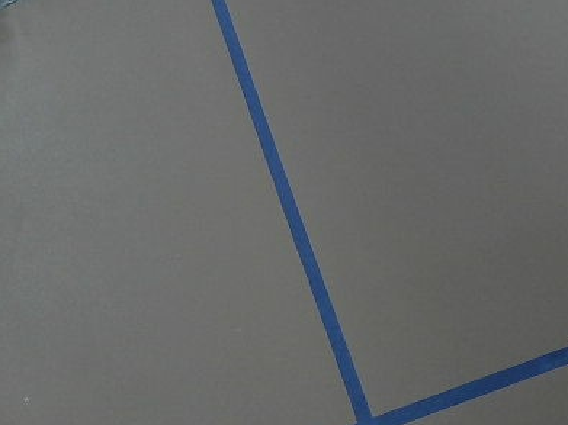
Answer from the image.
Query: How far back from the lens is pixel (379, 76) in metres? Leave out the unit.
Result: 0.477
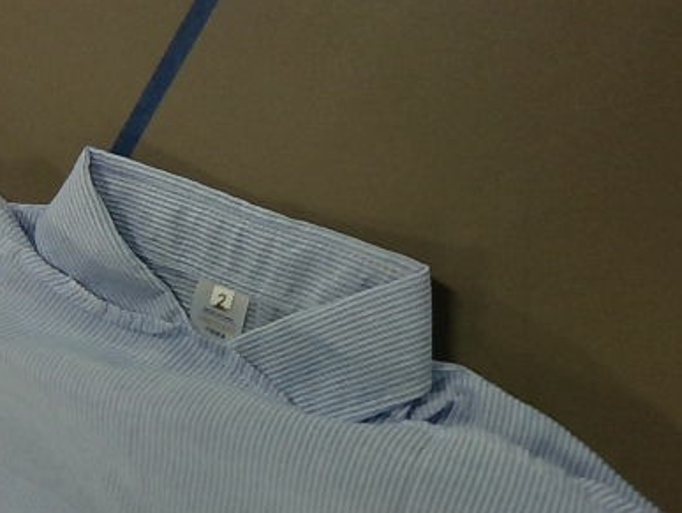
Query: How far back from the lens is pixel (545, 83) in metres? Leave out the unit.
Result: 0.297
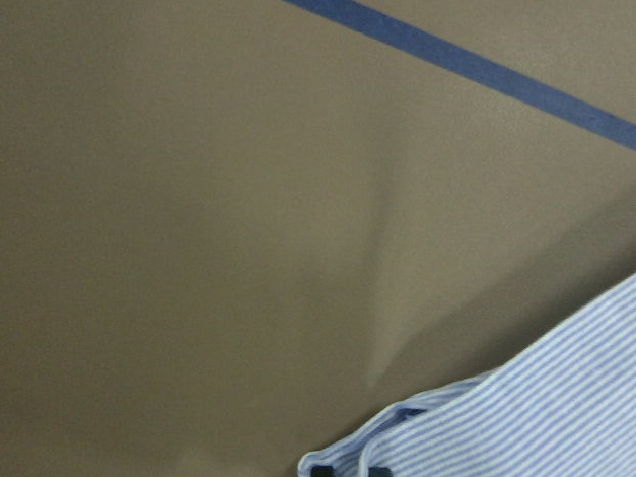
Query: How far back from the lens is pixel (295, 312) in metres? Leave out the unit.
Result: 0.158
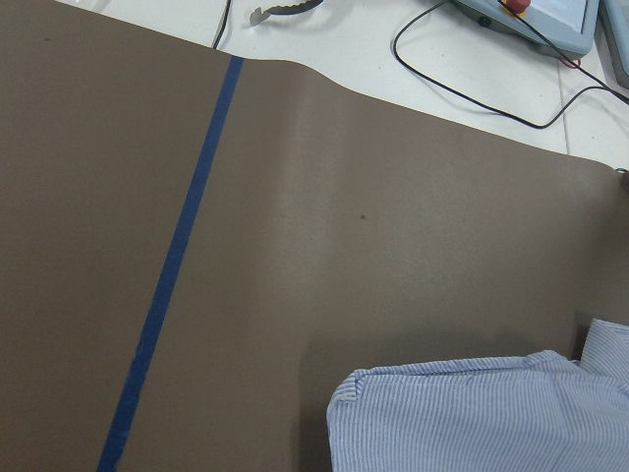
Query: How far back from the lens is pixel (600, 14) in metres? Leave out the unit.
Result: 0.701
